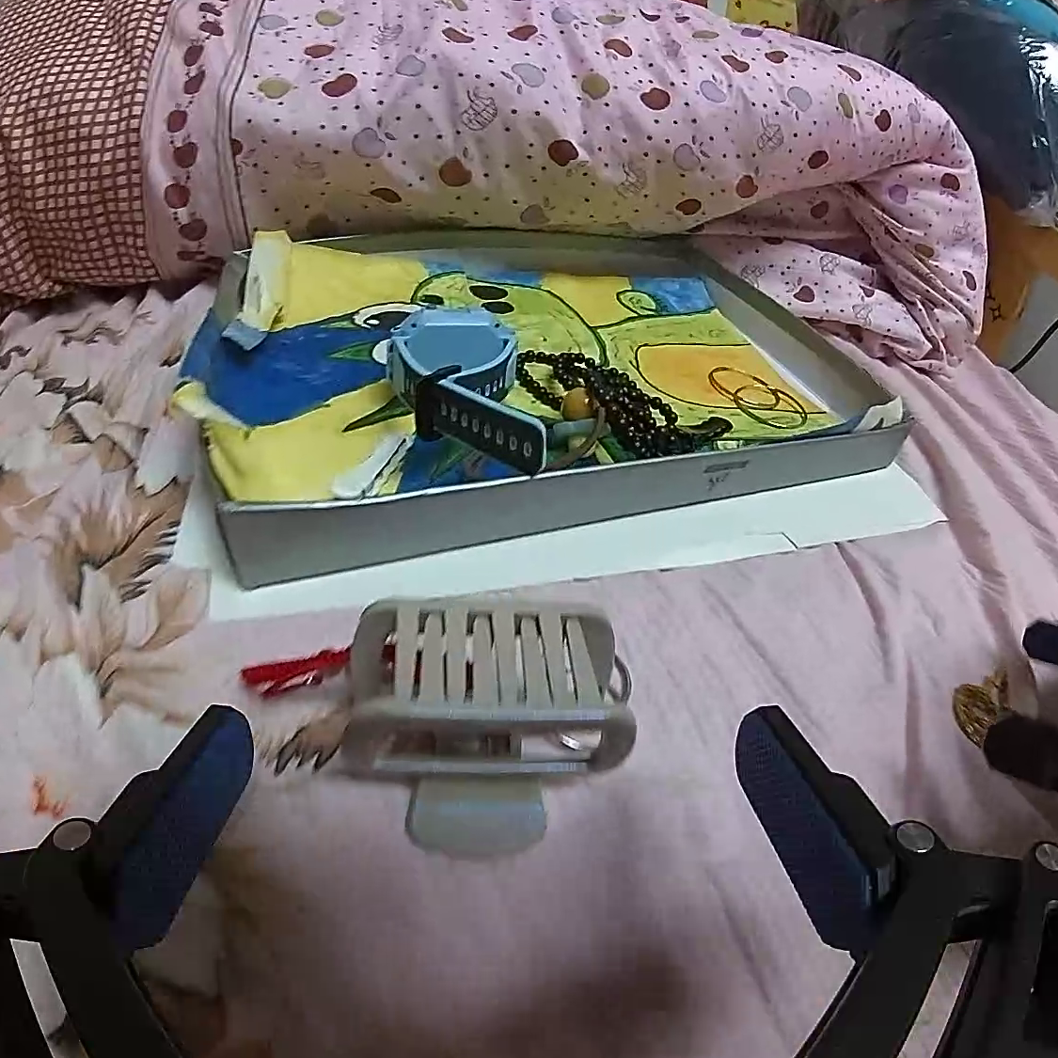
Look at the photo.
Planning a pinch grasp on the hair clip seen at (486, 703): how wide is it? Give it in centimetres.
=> 5.7 centimetres or so.
